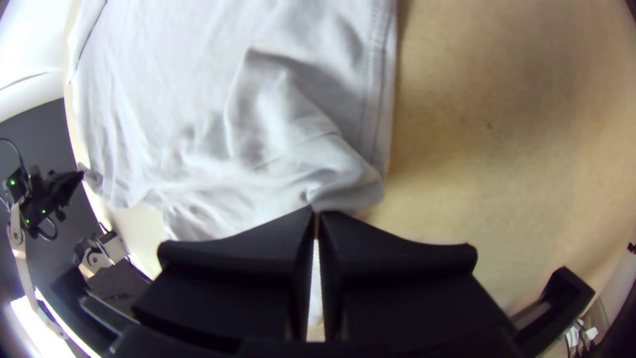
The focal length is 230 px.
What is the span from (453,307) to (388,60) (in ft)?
0.304

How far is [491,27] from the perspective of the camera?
0.230ft

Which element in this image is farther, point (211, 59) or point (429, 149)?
point (211, 59)

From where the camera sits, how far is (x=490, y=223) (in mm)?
98

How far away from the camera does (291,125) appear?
10.7 cm

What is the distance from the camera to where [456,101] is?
89mm

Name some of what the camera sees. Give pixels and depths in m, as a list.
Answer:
- cloth [285, 132]: 0.109 m

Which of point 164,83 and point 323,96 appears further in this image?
point 164,83

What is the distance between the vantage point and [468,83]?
0.276 feet

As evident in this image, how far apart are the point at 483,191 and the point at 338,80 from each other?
95 millimetres

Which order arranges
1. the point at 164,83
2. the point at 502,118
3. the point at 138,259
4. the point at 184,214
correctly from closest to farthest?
the point at 502,118
the point at 164,83
the point at 184,214
the point at 138,259

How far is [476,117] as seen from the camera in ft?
0.286

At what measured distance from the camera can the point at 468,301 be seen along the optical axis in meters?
0.029

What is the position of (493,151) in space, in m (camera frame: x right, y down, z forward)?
(0.087, 0.000, 0.088)

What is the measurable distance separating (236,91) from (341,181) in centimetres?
7.2

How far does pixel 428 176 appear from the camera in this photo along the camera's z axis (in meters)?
0.104

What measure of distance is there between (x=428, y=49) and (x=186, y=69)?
0.146 metres

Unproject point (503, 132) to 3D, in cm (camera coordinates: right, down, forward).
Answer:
(9.1, -0.9, 8.3)
